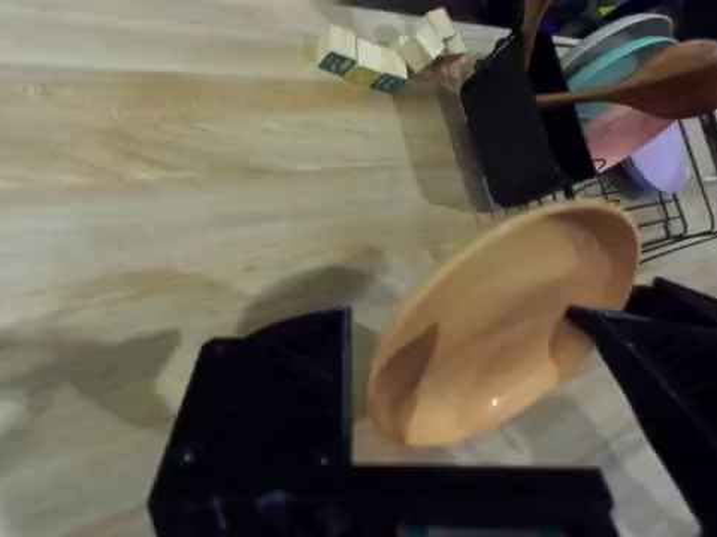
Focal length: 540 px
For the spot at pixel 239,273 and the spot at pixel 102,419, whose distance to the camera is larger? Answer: The spot at pixel 239,273
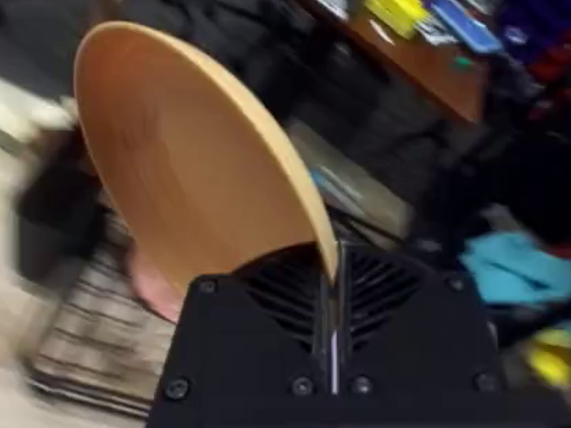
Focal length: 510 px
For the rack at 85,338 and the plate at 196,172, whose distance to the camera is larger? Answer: The rack
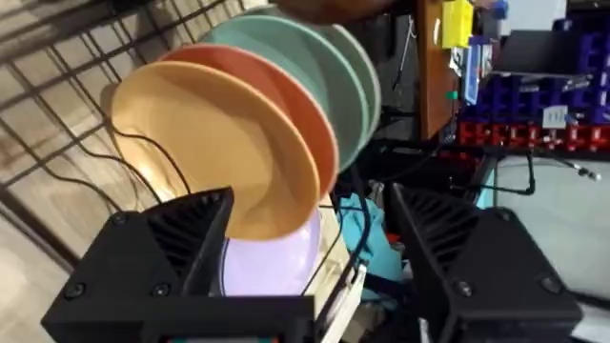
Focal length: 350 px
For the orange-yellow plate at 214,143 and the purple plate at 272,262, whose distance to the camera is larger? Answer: The purple plate
